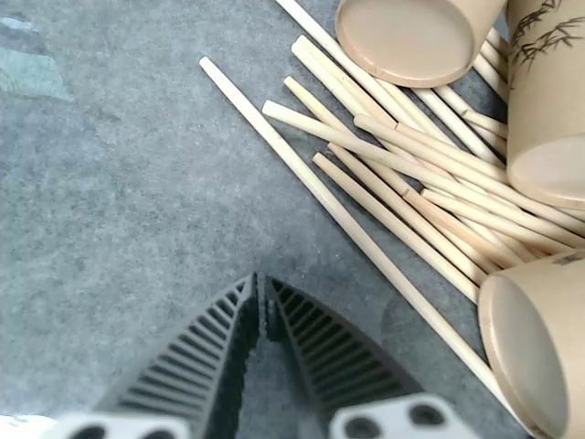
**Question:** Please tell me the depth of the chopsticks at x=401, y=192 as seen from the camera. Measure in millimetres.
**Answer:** It's roughly 169 millimetres from the lens.

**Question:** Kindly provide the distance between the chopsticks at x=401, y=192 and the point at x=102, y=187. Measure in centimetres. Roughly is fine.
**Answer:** My estimate is 12 centimetres.

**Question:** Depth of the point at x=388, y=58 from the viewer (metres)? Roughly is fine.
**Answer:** Depth: 0.17 metres.

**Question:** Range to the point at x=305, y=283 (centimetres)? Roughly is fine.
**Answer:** About 16 centimetres.

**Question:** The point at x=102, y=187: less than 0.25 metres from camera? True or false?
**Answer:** true

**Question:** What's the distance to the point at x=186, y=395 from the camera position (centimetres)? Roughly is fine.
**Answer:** Its depth is about 8 centimetres.

